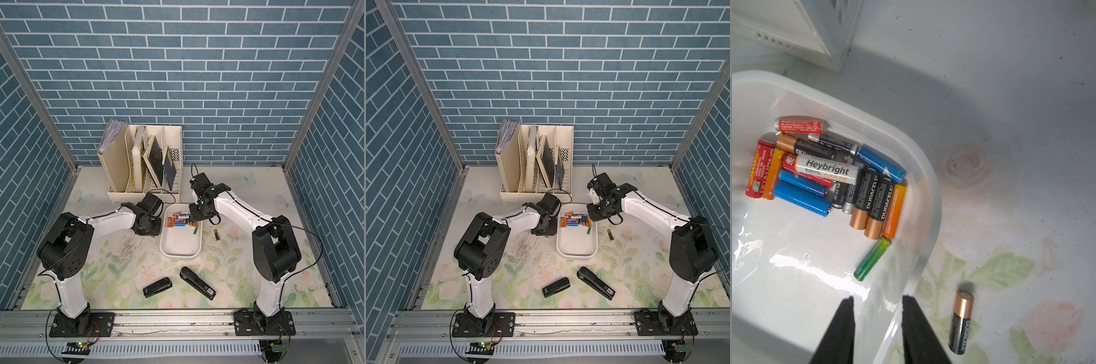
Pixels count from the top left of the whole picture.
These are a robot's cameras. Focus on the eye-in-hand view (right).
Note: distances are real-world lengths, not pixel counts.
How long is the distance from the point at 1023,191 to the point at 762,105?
0.21 m

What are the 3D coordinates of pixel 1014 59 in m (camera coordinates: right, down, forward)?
(0.077, -0.092, 0.188)

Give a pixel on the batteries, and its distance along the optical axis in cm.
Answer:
[828,176], 15.3 cm

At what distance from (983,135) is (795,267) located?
0.20m

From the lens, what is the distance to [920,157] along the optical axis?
118 mm

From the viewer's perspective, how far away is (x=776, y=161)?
0.16 meters

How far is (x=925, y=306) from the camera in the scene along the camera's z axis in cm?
19.4

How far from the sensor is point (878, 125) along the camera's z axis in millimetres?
112

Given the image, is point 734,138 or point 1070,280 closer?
point 734,138

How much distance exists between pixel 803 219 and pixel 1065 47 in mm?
253

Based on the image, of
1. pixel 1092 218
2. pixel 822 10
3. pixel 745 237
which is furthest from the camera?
pixel 1092 218

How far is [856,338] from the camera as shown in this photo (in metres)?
0.18

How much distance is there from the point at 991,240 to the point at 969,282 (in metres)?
0.04

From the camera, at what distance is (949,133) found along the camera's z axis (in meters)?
0.19

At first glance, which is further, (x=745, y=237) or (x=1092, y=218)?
(x=1092, y=218)

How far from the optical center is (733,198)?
0.15 meters

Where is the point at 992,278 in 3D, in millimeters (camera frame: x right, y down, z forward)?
(66, 79, 199)

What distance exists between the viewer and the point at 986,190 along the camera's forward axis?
0.633 feet
